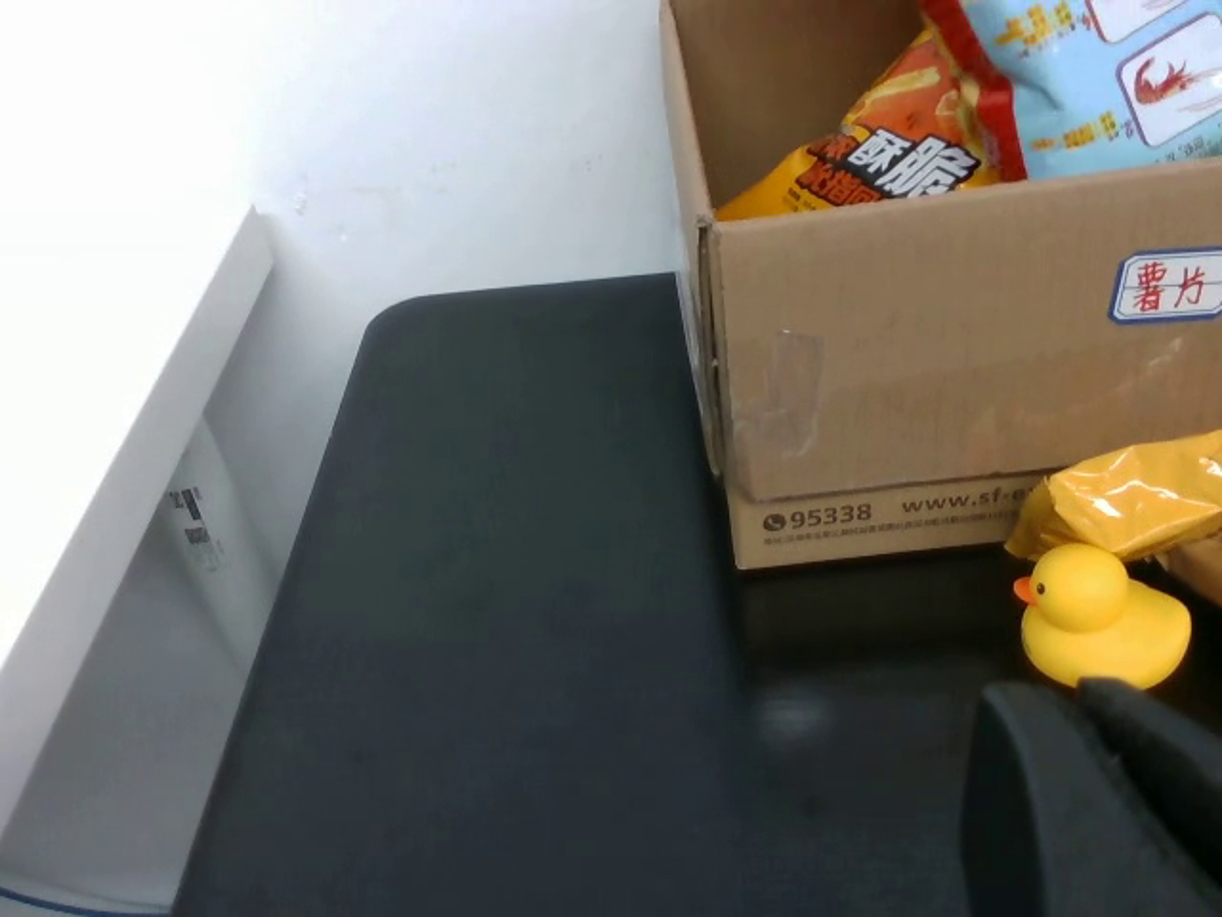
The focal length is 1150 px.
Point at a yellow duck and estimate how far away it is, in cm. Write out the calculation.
Pixel: (1098, 612)
Edge pixels: (1059, 679), (1129, 579)
Size in pixels = sqrt((1129 - 1059)^2 + (679 - 579)^2) = 122 px
True size: about 4.0 cm
Distance from the camera = focal length * true size / size in pixels = 1150 * 4.0 / 122 = 37.7 cm
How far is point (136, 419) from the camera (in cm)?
51.4
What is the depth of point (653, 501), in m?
0.482
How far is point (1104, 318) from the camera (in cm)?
37.5
